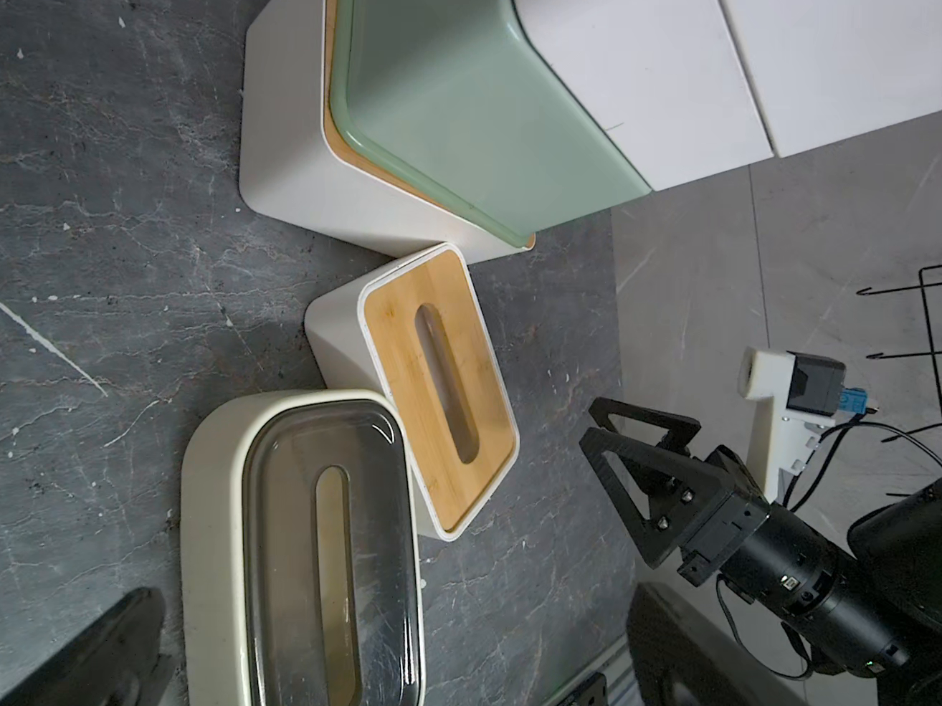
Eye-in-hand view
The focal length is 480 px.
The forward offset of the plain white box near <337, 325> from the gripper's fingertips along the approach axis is 21.9cm.
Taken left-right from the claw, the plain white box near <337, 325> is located 4.1cm to the left.
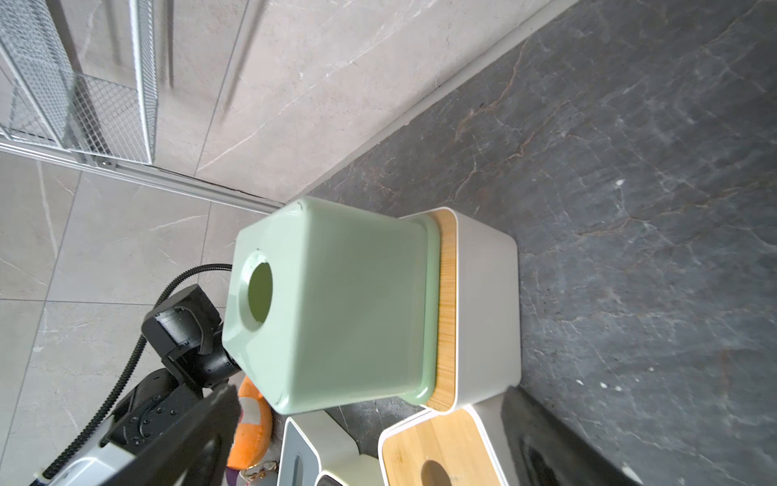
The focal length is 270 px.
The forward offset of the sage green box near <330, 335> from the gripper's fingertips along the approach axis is 2.6cm.
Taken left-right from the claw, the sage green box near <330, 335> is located 2.0cm to the left.
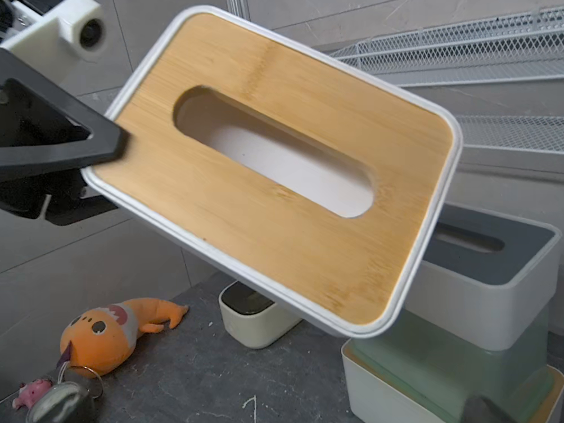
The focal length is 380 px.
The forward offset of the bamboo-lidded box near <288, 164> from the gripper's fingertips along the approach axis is 13.3cm.
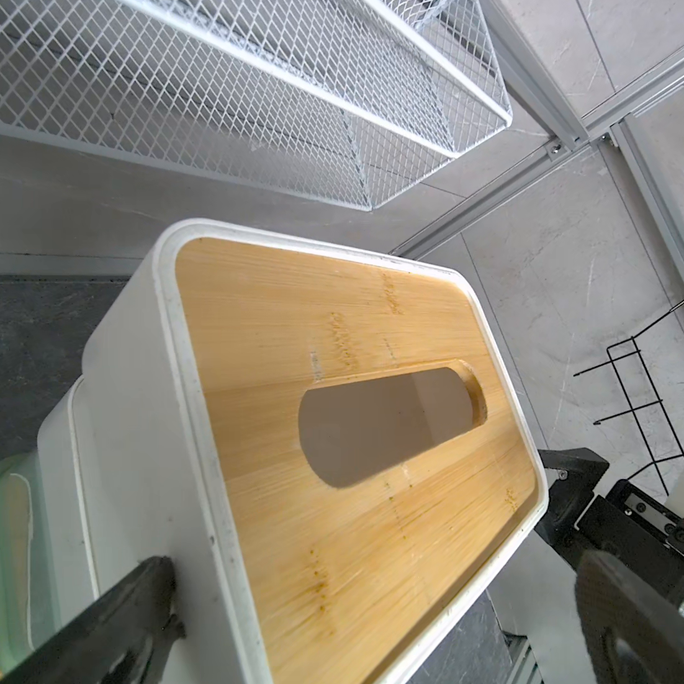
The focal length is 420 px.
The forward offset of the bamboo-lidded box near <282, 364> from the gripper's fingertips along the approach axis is 4.1cm.
